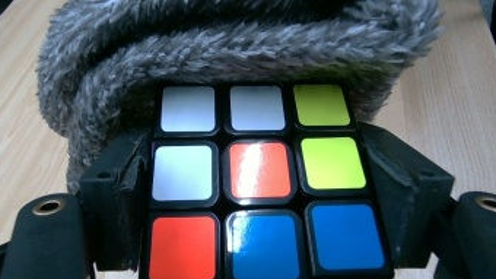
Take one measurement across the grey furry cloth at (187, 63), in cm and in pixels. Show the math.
Actual size ≈ 12.6 cm
Edges: (39, 99), (436, 3)
Size in pixels = sqrt((436 - 39)^2 + (99 - 3)^2) = 408 px
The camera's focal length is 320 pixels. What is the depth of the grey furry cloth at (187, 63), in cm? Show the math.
Distance from the camera = focal length * actual size / size in pixels = 320 * 12.6 / 408 = 9.9 cm
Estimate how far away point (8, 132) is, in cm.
31.7
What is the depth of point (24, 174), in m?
0.277
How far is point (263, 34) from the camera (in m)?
0.097
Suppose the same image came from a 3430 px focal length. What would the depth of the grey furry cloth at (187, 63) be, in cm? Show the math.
Distance from the camera = focal length * actual size / size in pixels = 3430 * 12.6 / 408 = 105.9 cm
